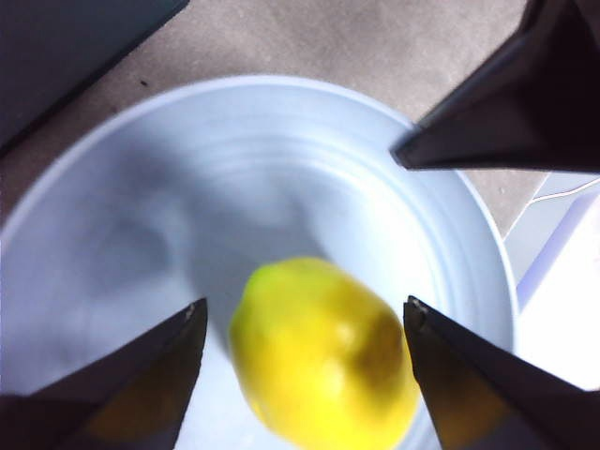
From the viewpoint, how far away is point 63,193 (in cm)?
17.7

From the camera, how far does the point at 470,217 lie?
20.2cm

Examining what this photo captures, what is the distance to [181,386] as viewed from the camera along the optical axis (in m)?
0.108

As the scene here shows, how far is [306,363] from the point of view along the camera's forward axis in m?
0.123

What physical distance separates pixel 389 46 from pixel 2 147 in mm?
260

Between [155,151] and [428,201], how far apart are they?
0.137m

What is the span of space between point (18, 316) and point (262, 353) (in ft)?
0.362

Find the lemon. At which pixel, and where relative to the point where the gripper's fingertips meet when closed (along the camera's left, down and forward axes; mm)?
[323,351], offset (-5, 9, -10)

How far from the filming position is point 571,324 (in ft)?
1.097

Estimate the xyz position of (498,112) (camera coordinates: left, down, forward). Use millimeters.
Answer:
(-57, -34, 128)

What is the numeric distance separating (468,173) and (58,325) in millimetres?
281

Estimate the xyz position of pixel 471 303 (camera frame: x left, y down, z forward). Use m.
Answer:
(-0.083, 0.039, 0.217)

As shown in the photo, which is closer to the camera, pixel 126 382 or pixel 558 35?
pixel 126 382

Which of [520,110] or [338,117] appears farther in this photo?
[338,117]

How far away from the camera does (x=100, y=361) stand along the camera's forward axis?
0.092 m

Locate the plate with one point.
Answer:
[112, 235]

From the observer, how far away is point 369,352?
0.123m

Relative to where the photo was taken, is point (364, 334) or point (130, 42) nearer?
point (364, 334)

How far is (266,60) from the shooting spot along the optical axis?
29.0cm
